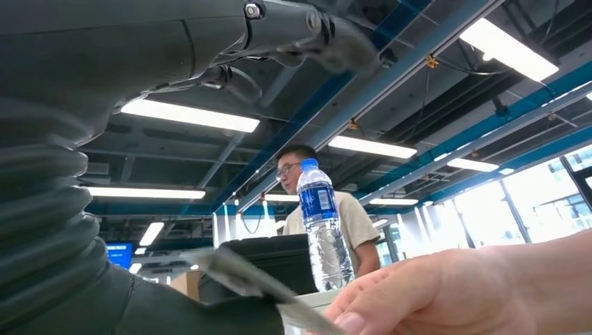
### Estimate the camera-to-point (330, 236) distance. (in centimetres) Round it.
roughly 48 cm

